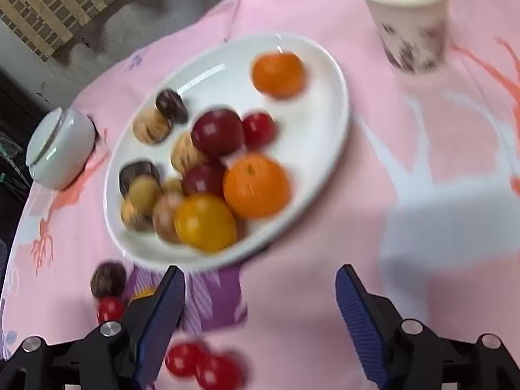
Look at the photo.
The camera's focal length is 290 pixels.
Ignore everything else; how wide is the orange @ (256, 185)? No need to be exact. 4 centimetres
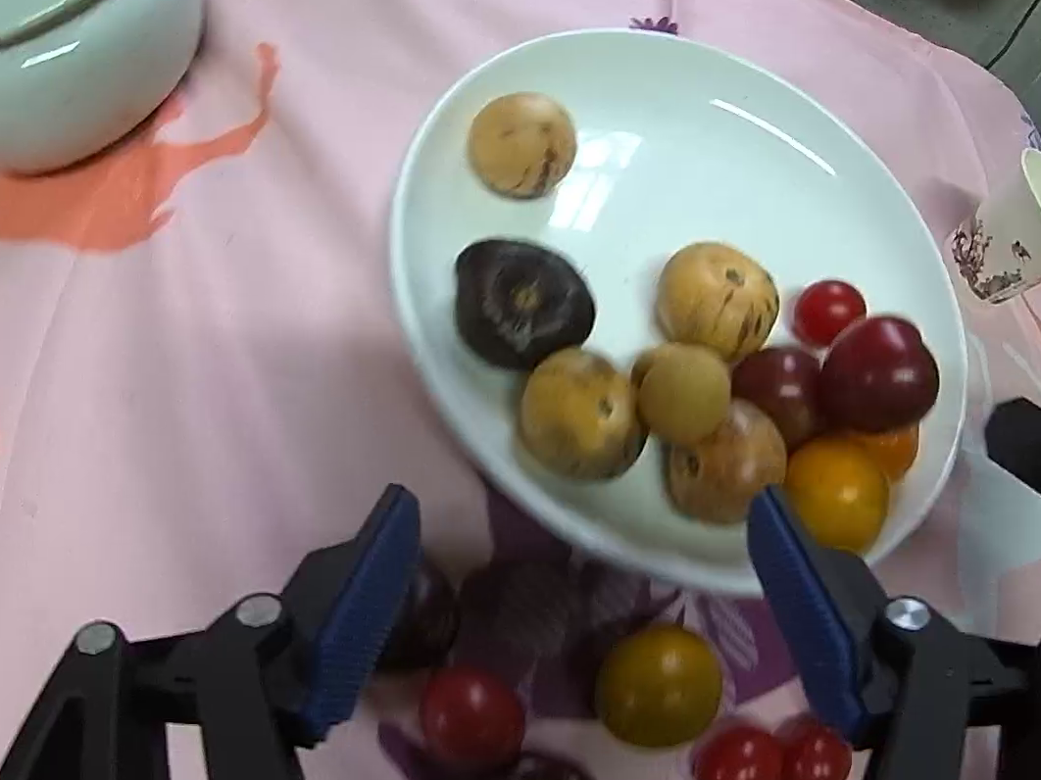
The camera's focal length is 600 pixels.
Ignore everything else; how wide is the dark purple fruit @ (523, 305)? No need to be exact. 5 centimetres
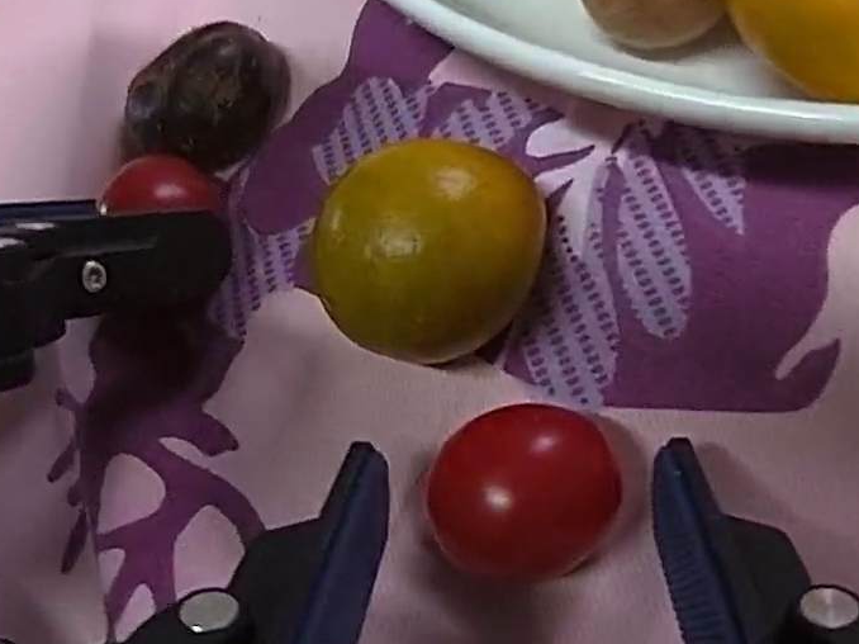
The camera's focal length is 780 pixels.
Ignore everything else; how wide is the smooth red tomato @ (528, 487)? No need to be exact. 3 centimetres
